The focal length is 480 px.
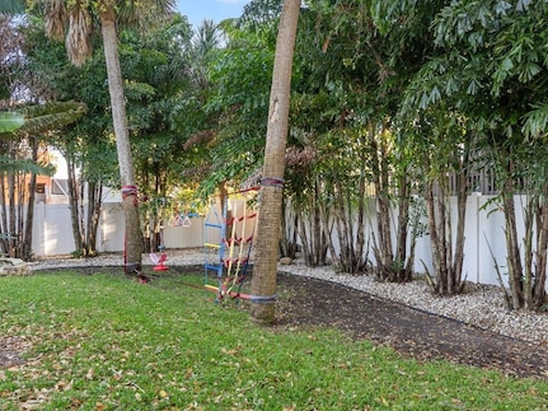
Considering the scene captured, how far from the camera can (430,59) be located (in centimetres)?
557

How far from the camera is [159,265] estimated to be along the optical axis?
31.5 feet

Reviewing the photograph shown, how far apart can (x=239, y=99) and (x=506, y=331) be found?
584cm

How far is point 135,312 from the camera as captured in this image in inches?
210

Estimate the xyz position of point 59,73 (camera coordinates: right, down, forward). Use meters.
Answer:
(-4.78, -2.93, 10.95)

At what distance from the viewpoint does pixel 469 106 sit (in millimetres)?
5345

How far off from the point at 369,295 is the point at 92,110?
811cm

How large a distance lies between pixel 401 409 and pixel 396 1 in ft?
13.6

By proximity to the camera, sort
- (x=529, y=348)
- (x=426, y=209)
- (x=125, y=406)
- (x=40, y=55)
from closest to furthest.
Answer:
(x=125, y=406), (x=529, y=348), (x=426, y=209), (x=40, y=55)

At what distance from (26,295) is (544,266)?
647cm

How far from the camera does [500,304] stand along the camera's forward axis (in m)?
6.34

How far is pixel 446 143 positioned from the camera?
20.7 ft

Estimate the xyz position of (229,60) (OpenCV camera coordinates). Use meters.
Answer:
(-0.79, -2.59, 8.71)

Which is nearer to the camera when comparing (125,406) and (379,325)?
(125,406)

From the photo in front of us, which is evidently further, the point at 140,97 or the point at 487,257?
the point at 140,97

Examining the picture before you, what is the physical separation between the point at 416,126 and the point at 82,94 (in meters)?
8.21

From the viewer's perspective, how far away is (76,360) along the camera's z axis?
12.2 feet

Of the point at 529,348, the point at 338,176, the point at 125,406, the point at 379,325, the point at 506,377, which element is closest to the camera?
the point at 125,406

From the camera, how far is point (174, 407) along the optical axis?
300 centimetres

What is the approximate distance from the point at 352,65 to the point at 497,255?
12.3 feet

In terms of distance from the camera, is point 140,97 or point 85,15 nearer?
point 85,15

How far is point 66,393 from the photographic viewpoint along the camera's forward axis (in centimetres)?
314

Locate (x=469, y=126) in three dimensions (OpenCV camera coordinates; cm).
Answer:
(239, -96, 581)
